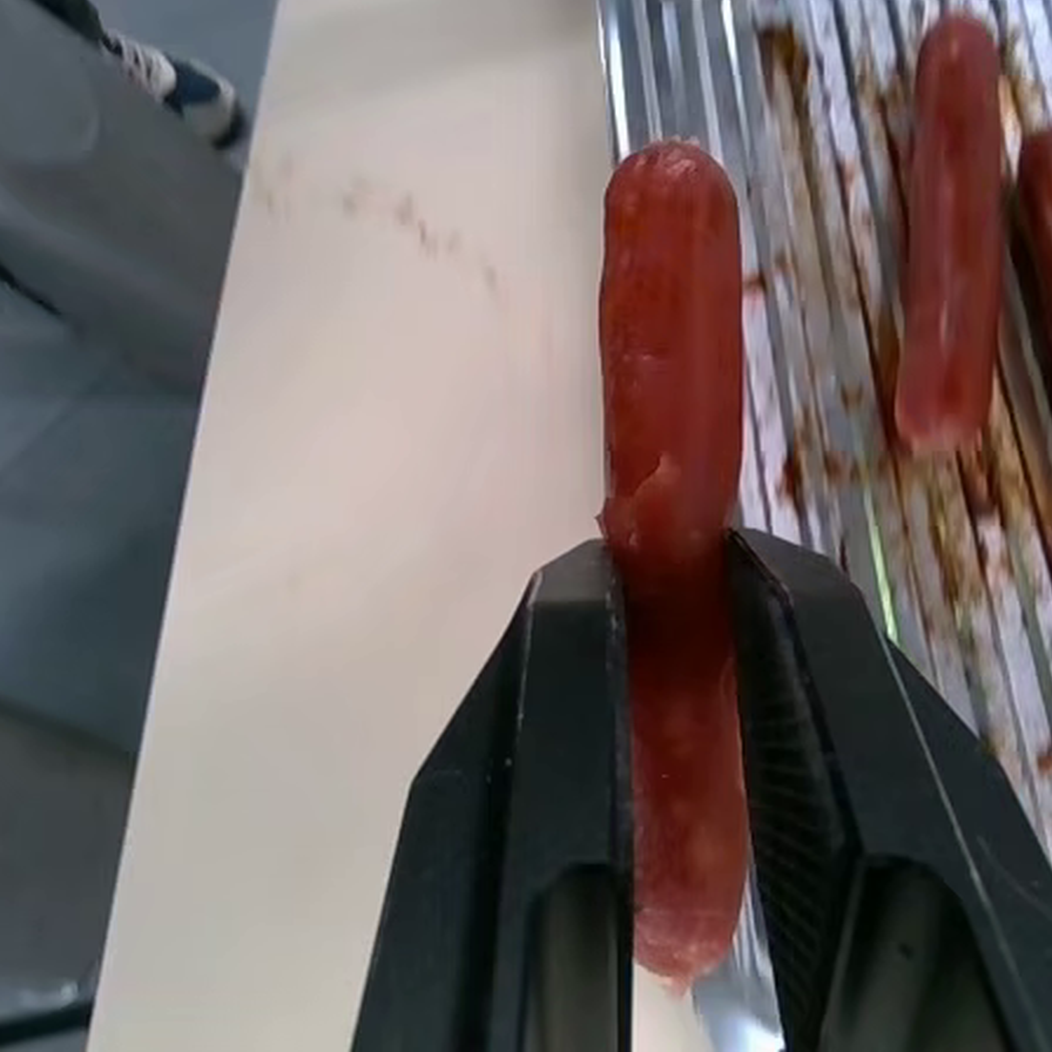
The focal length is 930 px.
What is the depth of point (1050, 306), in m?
0.185
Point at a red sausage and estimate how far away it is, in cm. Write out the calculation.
Position in the image: (672, 374)
Endpoints: (668, 142), (680, 984)
Apparent span = sqrt((680 - 668)^2 + (984 - 142)^2) = 842 px
True span: about 9.2 cm
Distance from the camera = focal length * true span / apparent span = 930 * 9.2 / 842 = 10.2 cm
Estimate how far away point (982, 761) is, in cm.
6.3
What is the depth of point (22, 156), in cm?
30.9
